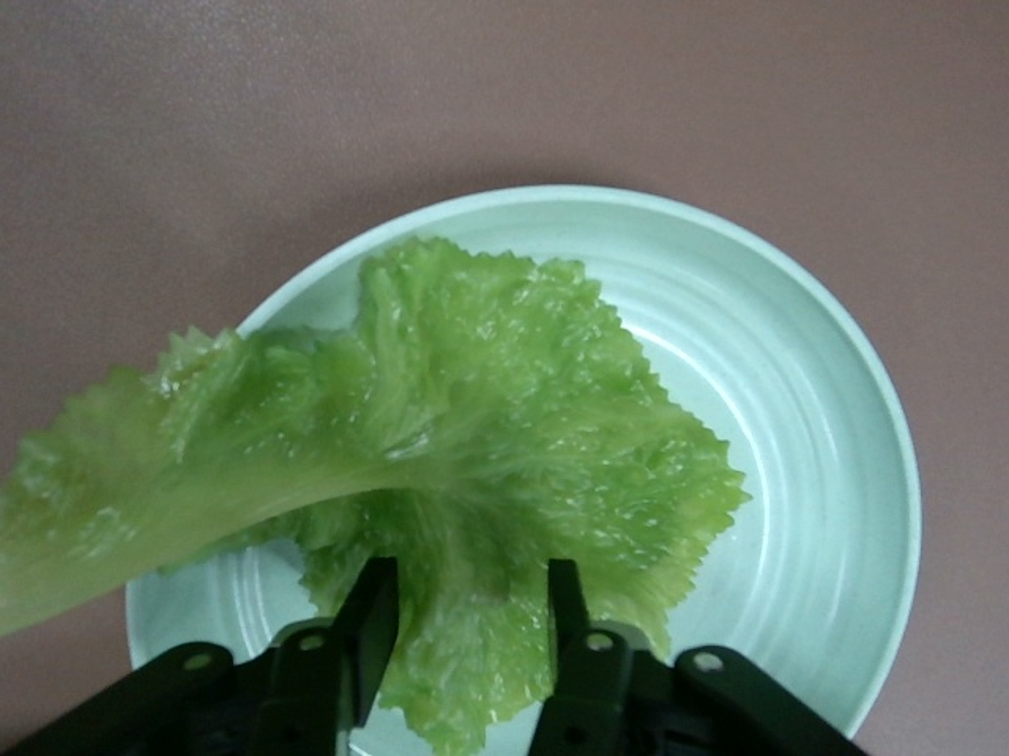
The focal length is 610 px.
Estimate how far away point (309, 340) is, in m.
0.13
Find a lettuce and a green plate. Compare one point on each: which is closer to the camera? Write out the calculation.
Lettuce: pixel (475, 440), depth ≈ 13.6 cm
Green plate: pixel (822, 455), depth ≈ 16.8 cm
Depths: 13.6 < 16.8
Closer to the camera: lettuce
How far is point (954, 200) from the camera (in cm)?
17.8
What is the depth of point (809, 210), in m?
0.17
